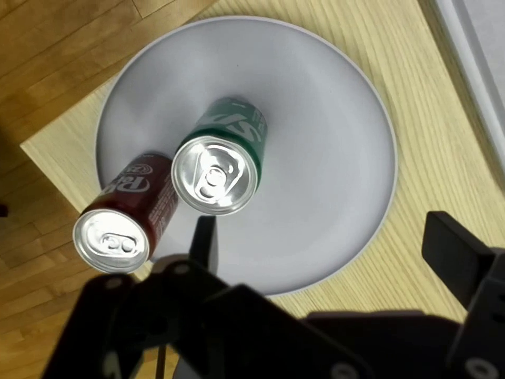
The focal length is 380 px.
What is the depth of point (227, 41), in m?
0.299
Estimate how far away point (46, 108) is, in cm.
111.2
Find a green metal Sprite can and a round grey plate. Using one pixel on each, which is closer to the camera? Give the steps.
Green metal Sprite can: pixel (215, 171), depth ~ 23.6 cm
Round grey plate: pixel (309, 221), depth ~ 36.5 cm
Compare the depths: 23.6 < 36.5
Closer: green metal Sprite can
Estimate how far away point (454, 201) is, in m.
0.349
